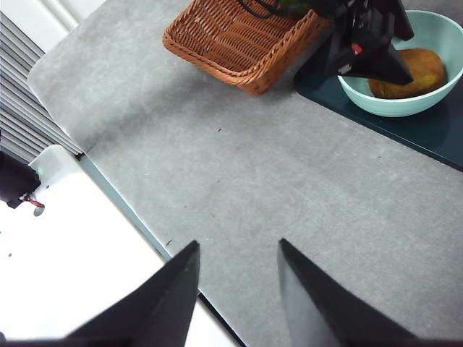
Measured from the fingertips in the gripper frame, the bowl at pixel (405, 108) lies 154 mm to the right, 18 mm up and 199 mm forward.
Getting the TCP in line with the yellowish fruit at pixel (425, 68) takes 178 mm to the right and 52 mm up.
Projected onto the approach axis, the distance from the fingertips to the yellowish fruit at pixel (425, 68) comes to 221 mm.
